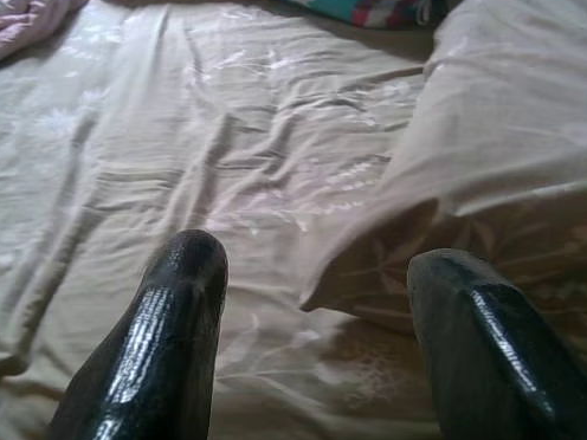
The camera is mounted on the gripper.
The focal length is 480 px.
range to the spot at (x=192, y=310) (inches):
3
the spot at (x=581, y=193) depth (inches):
15
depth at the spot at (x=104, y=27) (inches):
41
